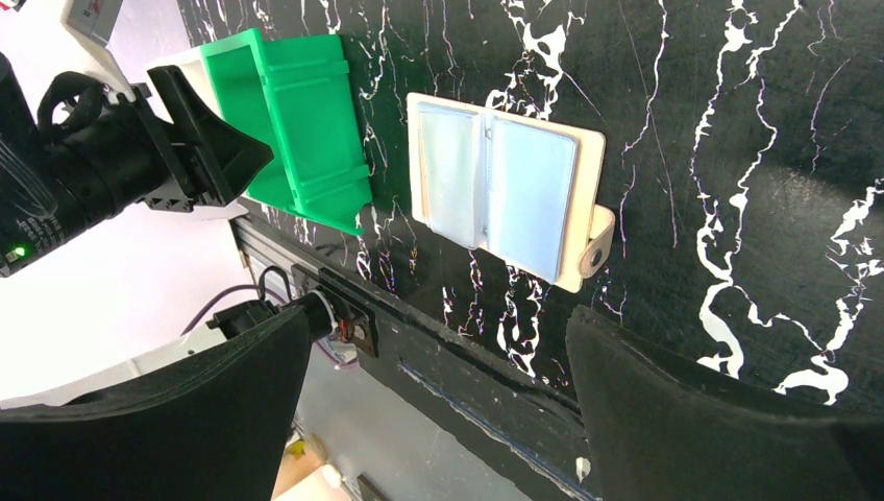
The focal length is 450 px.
fingertip-to-green plastic bin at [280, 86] distance: 27.1 cm
